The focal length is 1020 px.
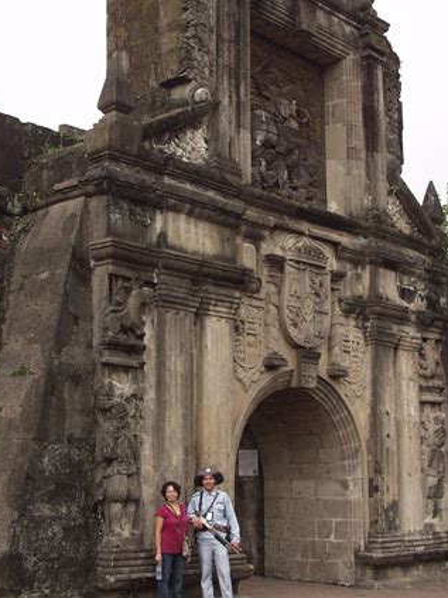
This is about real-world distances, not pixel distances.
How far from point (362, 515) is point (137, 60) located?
19.8 feet

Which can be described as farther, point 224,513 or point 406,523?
point 406,523

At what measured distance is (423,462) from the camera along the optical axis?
1354 cm

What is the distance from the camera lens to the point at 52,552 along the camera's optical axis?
8.67m

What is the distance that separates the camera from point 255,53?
12.7 metres

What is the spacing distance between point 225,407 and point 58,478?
7.38 ft

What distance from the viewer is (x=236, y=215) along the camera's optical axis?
10.9 m

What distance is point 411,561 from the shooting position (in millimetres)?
12663

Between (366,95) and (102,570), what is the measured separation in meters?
7.58

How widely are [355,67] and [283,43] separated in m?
1.19

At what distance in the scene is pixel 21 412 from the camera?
905 centimetres

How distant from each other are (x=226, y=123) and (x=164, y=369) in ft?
9.73

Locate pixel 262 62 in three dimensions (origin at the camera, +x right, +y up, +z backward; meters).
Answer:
(0.48, 2.97, -12.80)

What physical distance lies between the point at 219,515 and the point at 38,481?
1.80 m

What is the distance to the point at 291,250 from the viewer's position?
38.6ft

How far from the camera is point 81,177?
32.4ft

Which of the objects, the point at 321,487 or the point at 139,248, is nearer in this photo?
the point at 139,248

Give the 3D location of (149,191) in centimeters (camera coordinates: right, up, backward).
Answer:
(-73, 105, -996)

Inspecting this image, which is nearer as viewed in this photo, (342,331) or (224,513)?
(224,513)

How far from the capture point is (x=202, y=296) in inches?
411

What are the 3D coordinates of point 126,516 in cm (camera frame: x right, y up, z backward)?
(-89, -198, -929)
